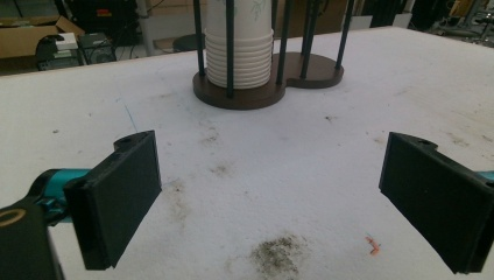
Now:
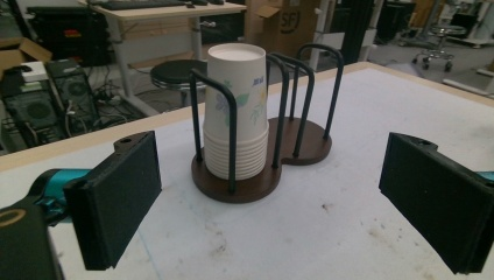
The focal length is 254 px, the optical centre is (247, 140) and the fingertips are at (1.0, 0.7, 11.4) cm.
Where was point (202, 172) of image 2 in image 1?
[204, 84]
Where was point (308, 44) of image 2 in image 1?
out of view
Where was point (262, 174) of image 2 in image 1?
[265, 87]
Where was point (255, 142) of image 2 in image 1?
[257, 44]
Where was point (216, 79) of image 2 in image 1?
out of view
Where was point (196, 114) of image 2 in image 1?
[198, 15]
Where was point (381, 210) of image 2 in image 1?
[390, 125]
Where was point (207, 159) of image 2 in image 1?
[208, 66]
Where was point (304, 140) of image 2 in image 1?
[311, 65]
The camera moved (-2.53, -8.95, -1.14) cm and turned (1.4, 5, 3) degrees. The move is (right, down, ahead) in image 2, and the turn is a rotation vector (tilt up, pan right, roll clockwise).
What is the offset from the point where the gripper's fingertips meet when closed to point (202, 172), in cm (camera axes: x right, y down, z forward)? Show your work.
In image 1: (204, 84)
Lens distortion: small
With the camera's turn undone = (204, 84) rotated by (-1.4, -5, -3) degrees = (178, 92)
Parallax in y = 92 − 172 = -80 px
Pixels from centre = 92 − 140 = -48 px
Depth = (focal length × move down − pixels from centre × move ahead) / parallax = (254 × (-8.95) − (-48) × (-1.14)) / (-80) = (-2273.3 − 54.72) / (-80) = -2328.02 / (-80) = 29.1 cm
Right of the camera = (x − centre x) × depth / focal length = (202 − 247) × 29.1 / 254 = -5.2 cm
Down from the camera = (y − centre y) × depth / focal length = (172 − 140) × 29.1 / 254 = 3.7 cm
Offset = (right, down, depth) − fingertips = (-5.2, 3.7, 29.1) − (1.0, 0.7, 11.4) = (-6.2, 3.0, 17.7) cm
If I closed now, would that point be between the fingertips? no
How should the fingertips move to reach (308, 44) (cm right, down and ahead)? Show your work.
In image 1: out of view, so can't triangulate
Depth by eye ≈ 32.7 cm
Right of the camera = (x − centre x) × depth / focal length = (308 − 247) × 32.7 / 254 = 7.9 cm
Down from the camera = (y − centre y) × depth / focal length = (44 − 140) × 32.7 / 254 = -12.4 cm
Offset = (right, down, depth) − fingertips = (7.9, -12.4, 32.7) − (1.0, 0.7, 11.4) = (6.9, -13.1, 21.3) cm
If I closed now, would that point be between the fingertips? no
